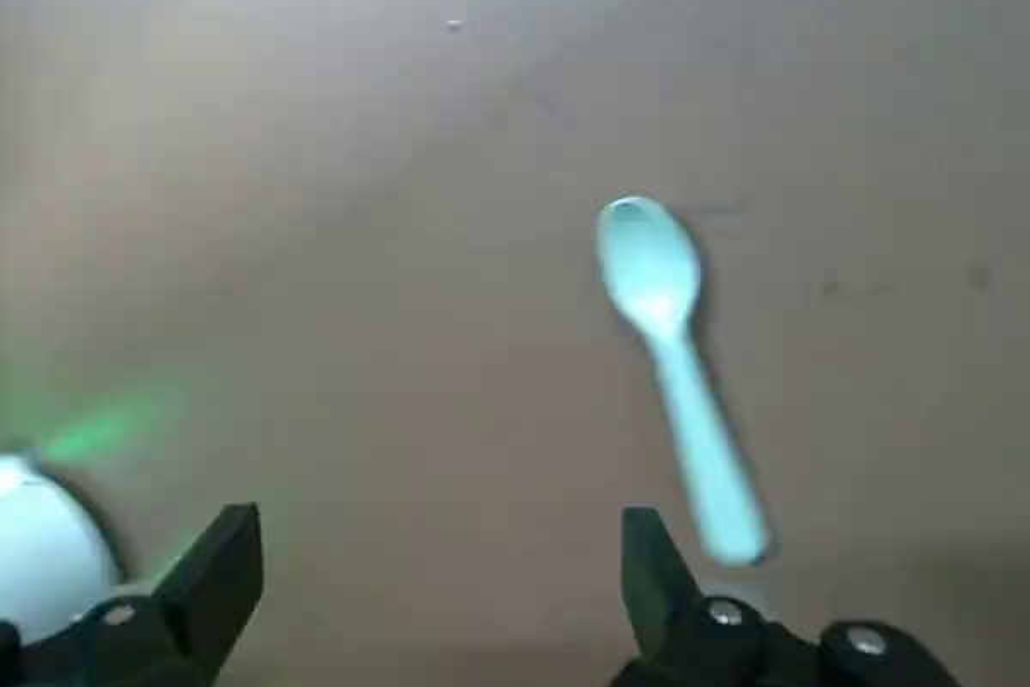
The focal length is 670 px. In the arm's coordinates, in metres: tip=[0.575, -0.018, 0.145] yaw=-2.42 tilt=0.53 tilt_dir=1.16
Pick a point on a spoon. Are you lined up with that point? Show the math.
Spoon: at (677, 366)
Spot straight below the gripper: (624, 317)
Error right in the image ≈ 0.024 m
Error up in the image ≈ -0.015 m
Image right, in the arm's axes = (cos(yaw), sin(yaw)) = (cos(-2.42), sin(-2.42)) = (-0.751, -0.661)
Image up, in the arm's axes = (-sin(yaw), cos(yaw)) = (0.661, -0.751)
Move = error right * image right + error up * image up = 0.024 * (-0.751, -0.661) + (-0.015) * (0.661, -0.751) = (-0.028, -0.005) m
Goal = tip + move = (0.575, -0.018) + (-0.028, -0.005) = (0.547, -0.023) m
Distance to move = sqrt((-0.028)^2 + (-0.005)^2) = 0.028 m
Lined up (within 0.02 m)? 0.028 >= 0.02, so no
